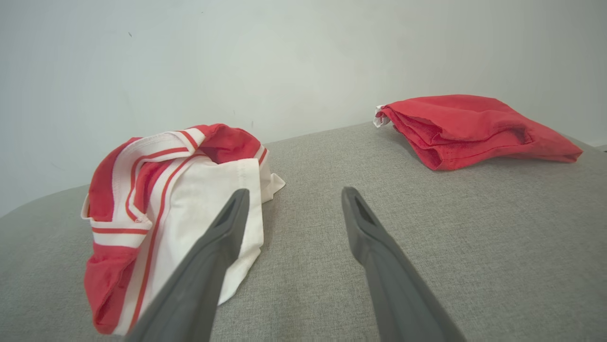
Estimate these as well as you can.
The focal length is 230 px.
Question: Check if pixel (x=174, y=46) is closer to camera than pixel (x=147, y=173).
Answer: No.

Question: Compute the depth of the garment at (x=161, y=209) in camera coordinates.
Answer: 7.2 inches.

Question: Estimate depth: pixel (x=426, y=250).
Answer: 7.1 inches.

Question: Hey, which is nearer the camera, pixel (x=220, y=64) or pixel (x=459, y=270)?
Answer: Pixel (x=459, y=270).

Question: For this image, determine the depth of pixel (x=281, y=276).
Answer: 7.3 inches.

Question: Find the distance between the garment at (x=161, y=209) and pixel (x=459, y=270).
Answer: 9.1 inches.

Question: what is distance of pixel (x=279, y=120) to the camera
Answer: 22.5 inches.

